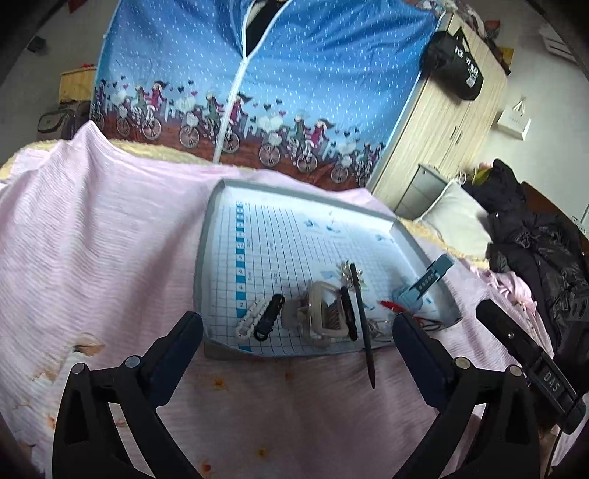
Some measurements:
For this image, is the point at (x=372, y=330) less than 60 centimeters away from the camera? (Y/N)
Y
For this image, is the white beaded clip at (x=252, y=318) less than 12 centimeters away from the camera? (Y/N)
N
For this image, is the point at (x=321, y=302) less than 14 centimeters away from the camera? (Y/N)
N
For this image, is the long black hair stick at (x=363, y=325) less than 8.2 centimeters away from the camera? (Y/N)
N
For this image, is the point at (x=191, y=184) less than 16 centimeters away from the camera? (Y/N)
N
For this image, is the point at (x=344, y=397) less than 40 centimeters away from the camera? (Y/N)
Y
